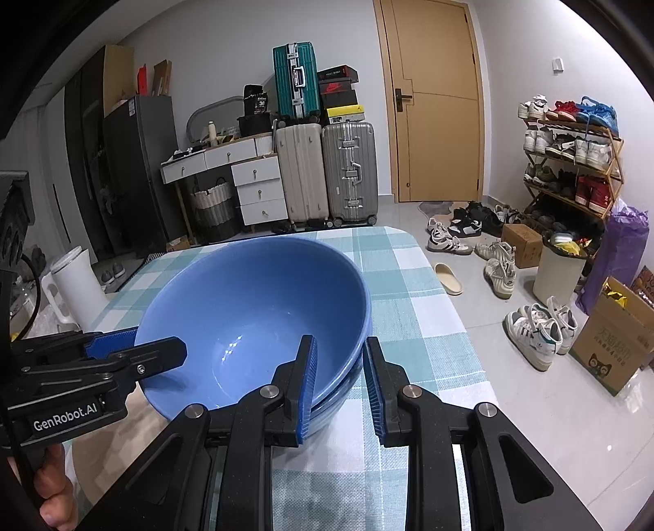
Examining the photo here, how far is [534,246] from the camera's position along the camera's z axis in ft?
3.860

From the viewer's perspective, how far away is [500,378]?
0.703 metres

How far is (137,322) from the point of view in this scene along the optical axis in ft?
1.202

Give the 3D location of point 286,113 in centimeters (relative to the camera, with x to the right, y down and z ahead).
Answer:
(-40.4, -130.8, 158.3)

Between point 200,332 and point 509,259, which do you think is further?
point 509,259

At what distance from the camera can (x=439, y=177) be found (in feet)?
8.208

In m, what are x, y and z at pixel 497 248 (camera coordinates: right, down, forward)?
(0.952, -0.206, 1.272)

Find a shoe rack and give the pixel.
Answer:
(572, 155)

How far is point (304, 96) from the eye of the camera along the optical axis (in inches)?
59.67

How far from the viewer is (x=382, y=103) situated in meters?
2.051

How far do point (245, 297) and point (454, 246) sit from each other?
4.885 feet

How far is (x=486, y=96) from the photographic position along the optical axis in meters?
1.890

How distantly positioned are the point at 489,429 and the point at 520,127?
2773mm

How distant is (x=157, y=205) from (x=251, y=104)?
4.156 ft

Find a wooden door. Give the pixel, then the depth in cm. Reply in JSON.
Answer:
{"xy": [433, 101], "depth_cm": 201.6}

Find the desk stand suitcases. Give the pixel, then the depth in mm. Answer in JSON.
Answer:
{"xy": [327, 171], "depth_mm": 1841}

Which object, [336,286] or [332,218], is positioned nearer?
[336,286]

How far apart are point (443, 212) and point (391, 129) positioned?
1027 mm

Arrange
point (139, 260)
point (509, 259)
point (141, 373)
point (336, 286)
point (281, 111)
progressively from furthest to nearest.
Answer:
point (139, 260), point (281, 111), point (509, 259), point (336, 286), point (141, 373)

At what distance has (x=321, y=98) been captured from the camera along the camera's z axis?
161.5 cm
